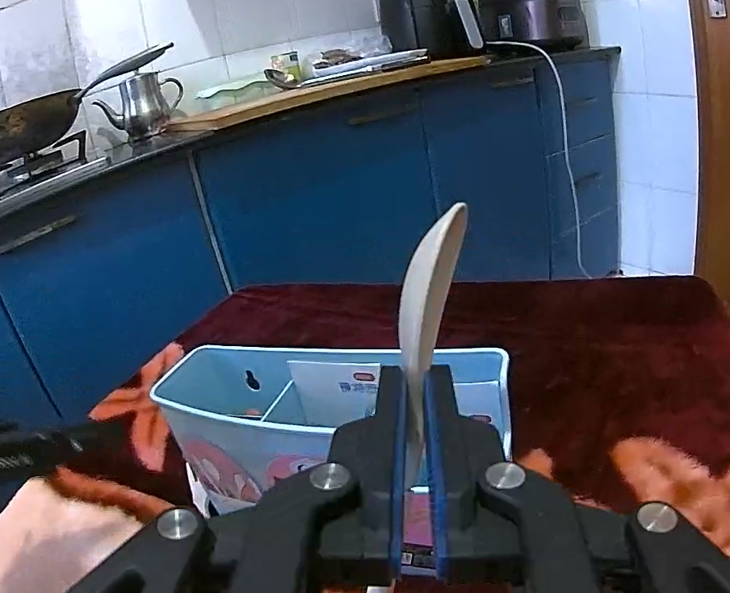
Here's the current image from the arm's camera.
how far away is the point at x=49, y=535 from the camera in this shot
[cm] 29.7
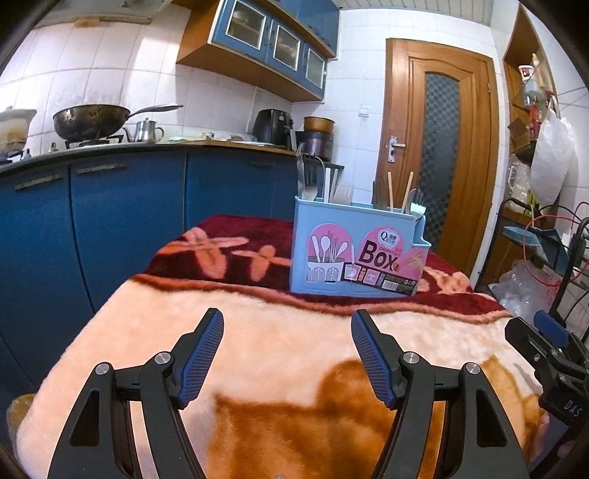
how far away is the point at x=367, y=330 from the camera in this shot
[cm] 9.5
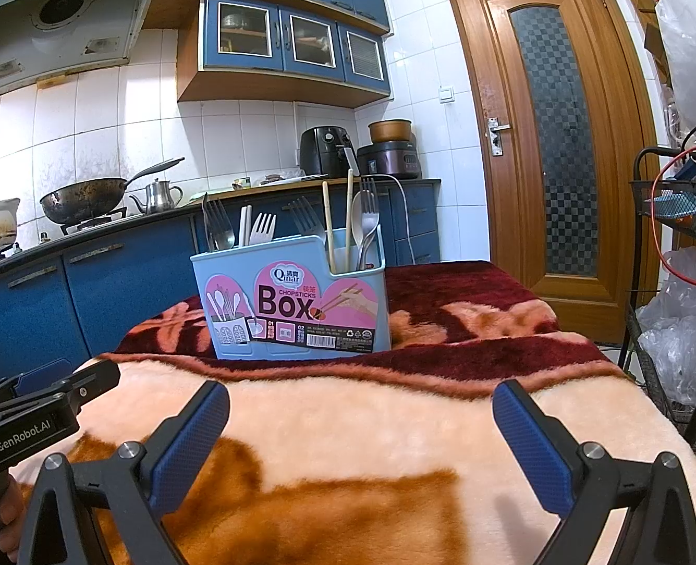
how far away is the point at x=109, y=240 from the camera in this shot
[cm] 62.3
